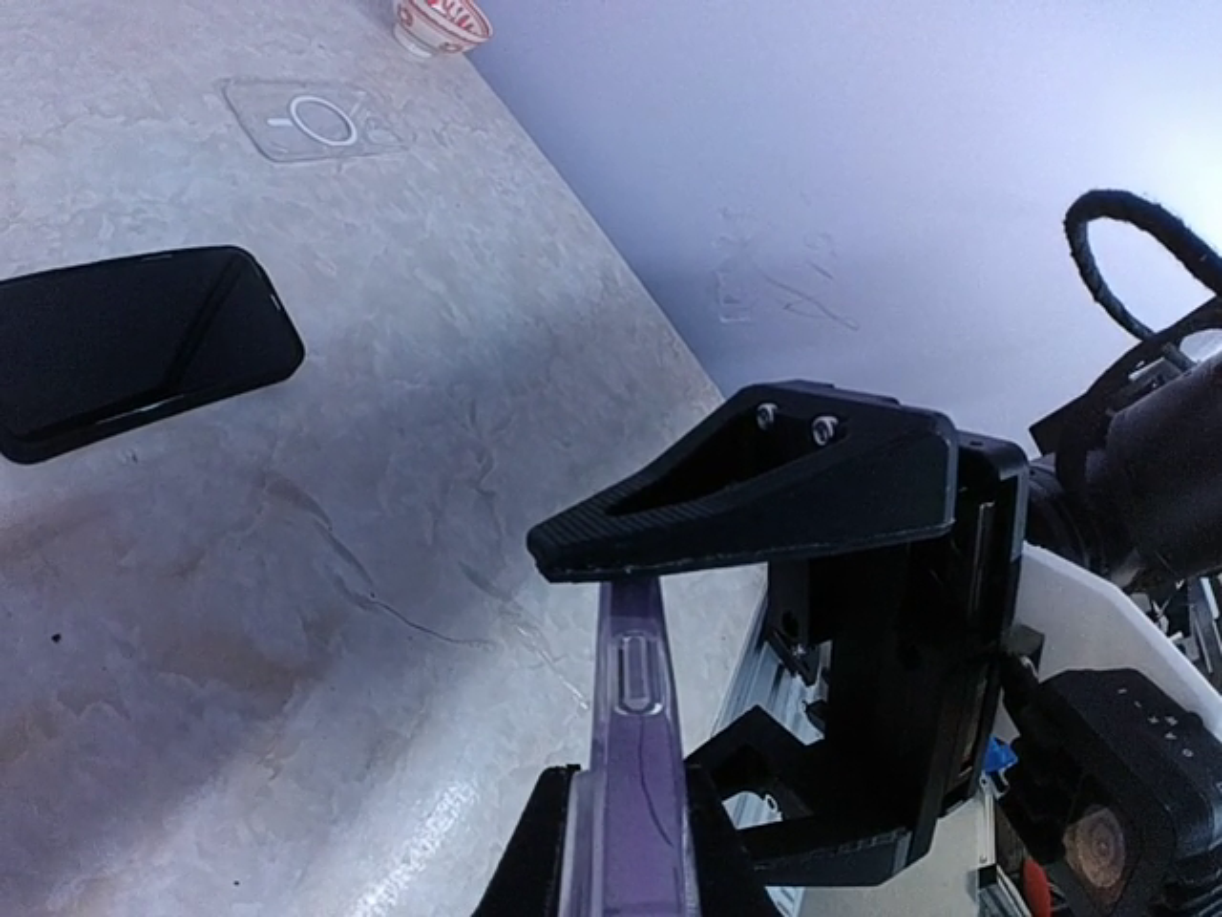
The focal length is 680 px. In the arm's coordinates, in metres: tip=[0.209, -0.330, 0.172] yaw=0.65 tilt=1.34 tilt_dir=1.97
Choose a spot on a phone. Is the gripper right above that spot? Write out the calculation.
Phone: pixel (117, 344)
Spot straight below the gripper: (255, 857)
Gap right in the image ≈ -0.121 m
Gap up in the image ≈ 0.151 m
Image right, in the arm's axes = (cos(yaw), sin(yaw)) = (cos(0.65), sin(0.65)) = (0.796, 0.605)
Image up, in the arm's axes = (-sin(yaw), cos(yaw)) = (-0.605, 0.796)
Move = gap right · image right + gap up · image up = -0.121 · (0.796, 0.605) + 0.151 · (-0.605, 0.796) = (-0.188, 0.047) m
New position = tip + move = (0.209, -0.330) + (-0.188, 0.047) = (0.021, -0.283) m
Length of the move = √((-0.188)² + 0.047²) = 0.194 m
Lined up (within 0.02 m)? 0.194 ≥ 0.02, so no
